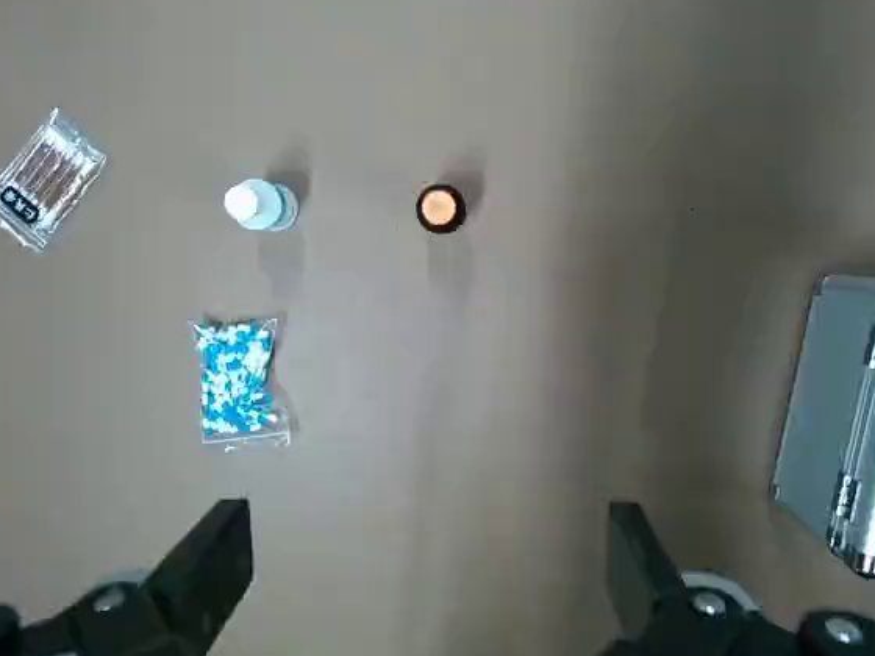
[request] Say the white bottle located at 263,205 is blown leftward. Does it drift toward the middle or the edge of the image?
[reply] the edge
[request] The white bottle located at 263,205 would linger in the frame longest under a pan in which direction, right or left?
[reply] left
